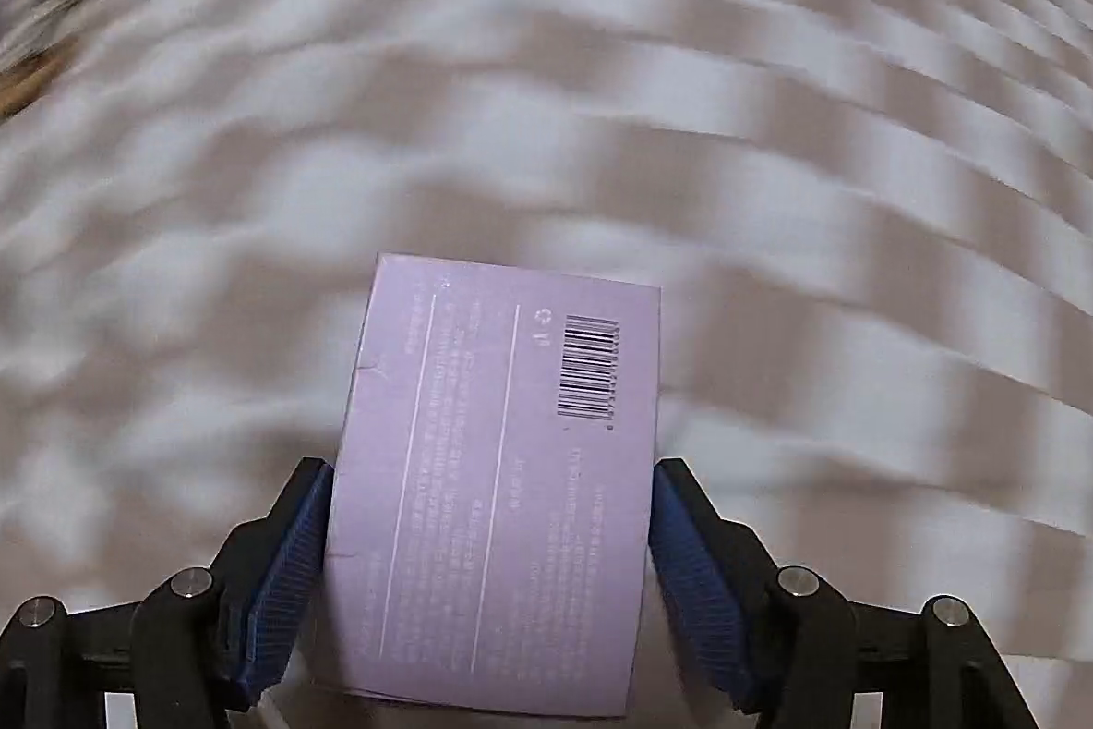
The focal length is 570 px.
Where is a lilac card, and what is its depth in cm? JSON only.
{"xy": [489, 511], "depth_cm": 10.7}
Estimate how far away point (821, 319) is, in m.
0.12
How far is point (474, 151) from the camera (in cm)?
15.2
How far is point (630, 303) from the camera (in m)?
0.12
